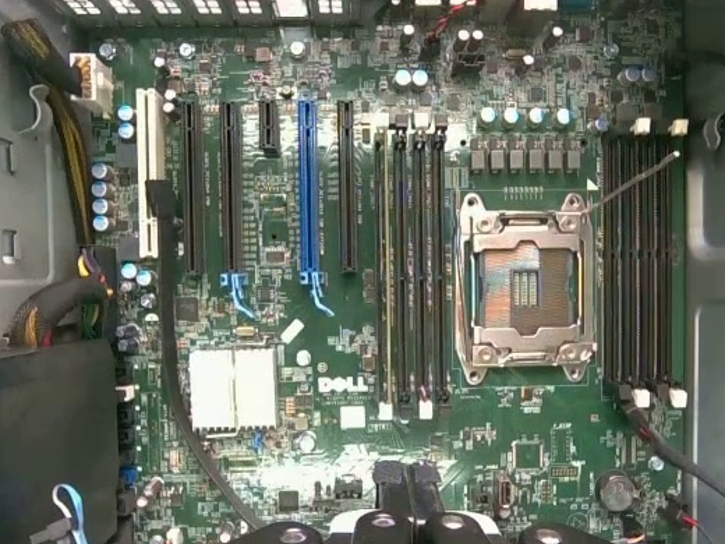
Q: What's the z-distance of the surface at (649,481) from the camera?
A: Its depth is about 30.1 centimetres.
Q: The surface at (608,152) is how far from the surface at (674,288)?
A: Roughly 8.4 centimetres.
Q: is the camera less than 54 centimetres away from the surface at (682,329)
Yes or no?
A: yes
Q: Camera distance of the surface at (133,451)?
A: The camera is 29.4 centimetres from the surface at (133,451).
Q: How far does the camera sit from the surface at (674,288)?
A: 30.2 centimetres, roughly.
